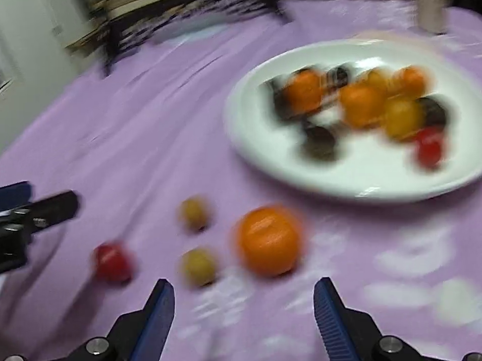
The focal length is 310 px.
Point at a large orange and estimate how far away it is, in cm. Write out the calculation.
Position in the image: (268, 240)
Endpoints: (259, 208), (282, 275)
Span in the image = √((282 − 259)² + (275 − 208)²) = 71 px
Physical span ≈ 4.4 cm
Depth = focal length × physical span ÷ span in the image = 310 × 4.4 ÷ 71 = 19.2 cm
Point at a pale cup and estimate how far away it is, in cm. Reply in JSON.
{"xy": [430, 6], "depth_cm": 36.1}
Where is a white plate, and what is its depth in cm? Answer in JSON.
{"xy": [467, 159], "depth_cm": 20.0}
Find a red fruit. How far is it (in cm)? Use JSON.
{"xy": [112, 261], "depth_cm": 20.7}
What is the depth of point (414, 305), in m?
0.16
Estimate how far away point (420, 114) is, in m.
0.23
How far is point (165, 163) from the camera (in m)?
0.29
